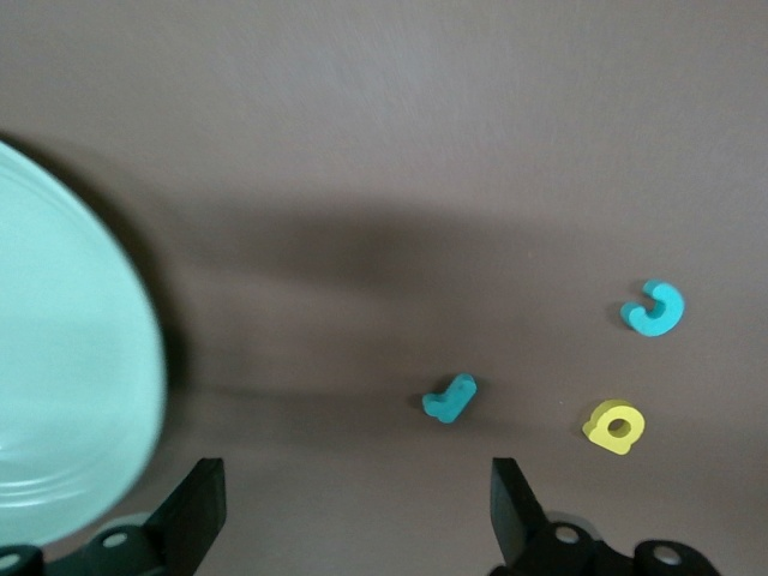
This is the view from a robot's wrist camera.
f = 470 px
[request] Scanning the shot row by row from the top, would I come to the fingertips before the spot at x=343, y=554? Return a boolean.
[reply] True.
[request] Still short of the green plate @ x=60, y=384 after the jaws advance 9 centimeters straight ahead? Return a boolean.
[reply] False
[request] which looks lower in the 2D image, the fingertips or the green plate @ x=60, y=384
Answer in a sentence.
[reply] In the 2D image, the fingertips appear lower than the green plate @ x=60, y=384.
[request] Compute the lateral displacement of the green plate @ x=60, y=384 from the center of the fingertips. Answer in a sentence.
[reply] Measured left/right from the fingertips, the green plate @ x=60, y=384 sits 0.138 meters left.
